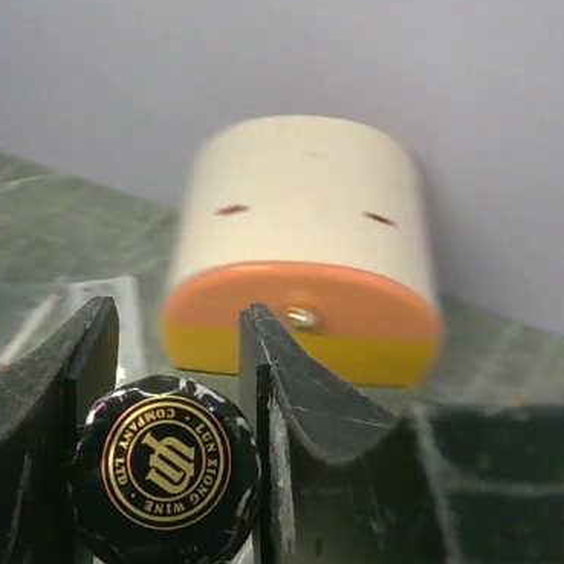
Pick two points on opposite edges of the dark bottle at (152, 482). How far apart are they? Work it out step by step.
Real size ~ 2.8 cm
Edges: (69, 482), (259, 482)
Size in pixels = 259 - 69 = 190 px
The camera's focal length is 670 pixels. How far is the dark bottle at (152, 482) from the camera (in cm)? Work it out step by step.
Depth = focal length * real size / size in pixels = 670 * 2.8 / 190 = 9.9 cm
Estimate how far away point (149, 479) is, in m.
0.095
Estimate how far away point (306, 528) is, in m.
0.065
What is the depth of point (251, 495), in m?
0.098
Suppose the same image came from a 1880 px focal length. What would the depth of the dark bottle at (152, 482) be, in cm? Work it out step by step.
Depth = focal length * real size / size in pixels = 1880 * 2.8 / 190 = 27.7 cm
